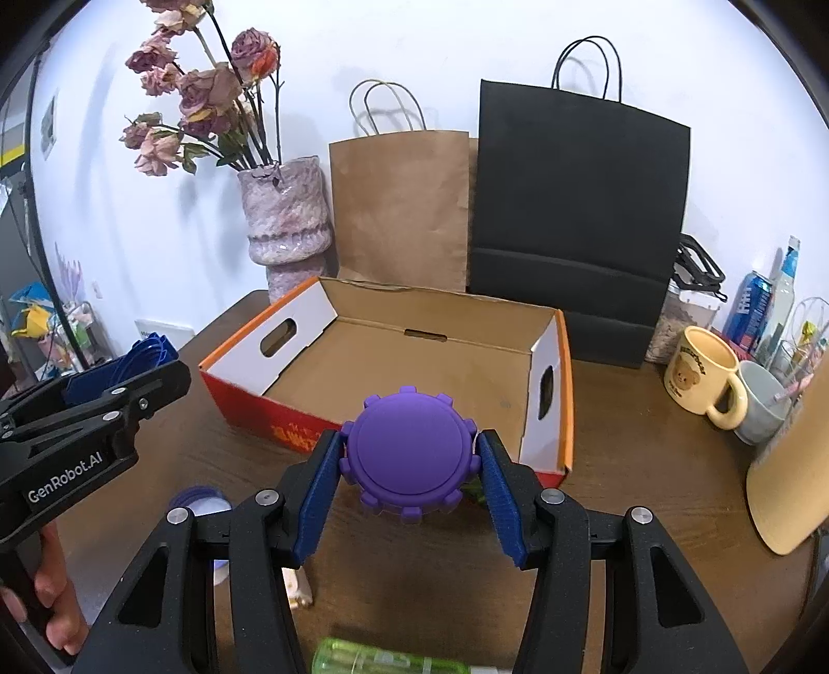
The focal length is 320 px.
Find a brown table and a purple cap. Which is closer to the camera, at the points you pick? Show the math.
Brown table: at (648, 467), depth ≈ 22.9 cm
Purple cap: at (410, 454), depth ≈ 10.4 cm
Depths: 10.4 < 22.9
Answer: purple cap
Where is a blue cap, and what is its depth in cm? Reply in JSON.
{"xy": [151, 353], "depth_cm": 13.8}
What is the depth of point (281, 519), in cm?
6.8
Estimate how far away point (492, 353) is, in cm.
38.2
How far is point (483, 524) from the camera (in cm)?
21.2
